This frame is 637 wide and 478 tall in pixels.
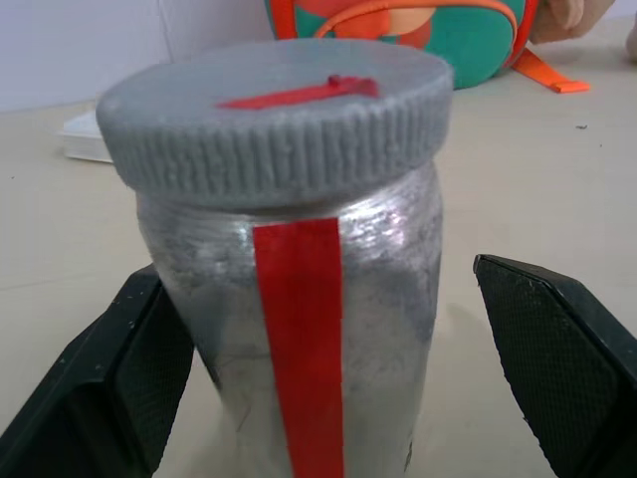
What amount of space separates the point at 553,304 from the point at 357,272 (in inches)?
1.50

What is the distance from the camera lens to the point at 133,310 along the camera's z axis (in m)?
0.066

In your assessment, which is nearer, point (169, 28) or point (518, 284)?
point (518, 284)

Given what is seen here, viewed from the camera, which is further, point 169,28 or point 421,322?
point 169,28

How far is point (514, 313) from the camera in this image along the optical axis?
81 millimetres

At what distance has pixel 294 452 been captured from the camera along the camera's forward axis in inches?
2.57

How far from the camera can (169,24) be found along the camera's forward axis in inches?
17.50

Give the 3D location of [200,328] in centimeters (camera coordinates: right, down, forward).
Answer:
(-1.9, 1.4, 6.1)

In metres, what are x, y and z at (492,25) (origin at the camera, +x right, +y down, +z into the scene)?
(0.143, -0.178, 0.329)

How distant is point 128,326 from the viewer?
0.063m

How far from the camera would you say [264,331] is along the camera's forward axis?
0.057m

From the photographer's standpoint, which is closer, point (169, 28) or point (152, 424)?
point (152, 424)

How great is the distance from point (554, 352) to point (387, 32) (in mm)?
328

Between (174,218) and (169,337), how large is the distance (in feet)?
0.089

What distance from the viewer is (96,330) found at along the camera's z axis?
6.3 centimetres

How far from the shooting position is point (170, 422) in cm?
7.1

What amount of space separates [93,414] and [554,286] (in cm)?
7.9

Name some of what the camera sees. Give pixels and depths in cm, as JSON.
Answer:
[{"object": "small silver red-striped metal jar", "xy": [300, 340], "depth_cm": 5.7}]
